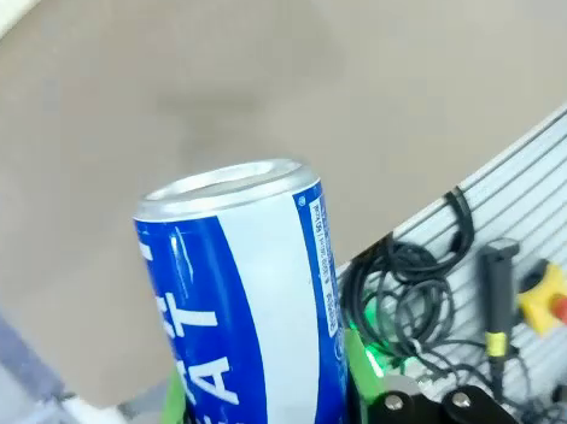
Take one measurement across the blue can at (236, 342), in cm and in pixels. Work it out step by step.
Real span ≈ 4.3 cm
Endpoints: (173, 354), (338, 323)
Span in pixels = sqrt((338 - 173)^2 + (354 - 323)^2) = 168 px
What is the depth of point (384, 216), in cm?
37.4
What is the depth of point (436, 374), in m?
0.549
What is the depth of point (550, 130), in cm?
49.6
